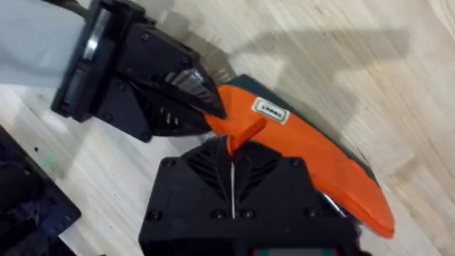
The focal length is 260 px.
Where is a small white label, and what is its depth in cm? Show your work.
Location: (264, 107)
Opposite edges: (254, 102), (287, 118)
Size in the image = √((287 - 254)² + (118 - 102)²) = 37 px
Actual size ≈ 3.7 cm
Depth = focal length × actual size / size in the image = 260 × 3.7 / 37 = 26.0 cm
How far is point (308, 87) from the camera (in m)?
0.298
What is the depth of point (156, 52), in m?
0.200
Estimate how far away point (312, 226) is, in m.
0.101
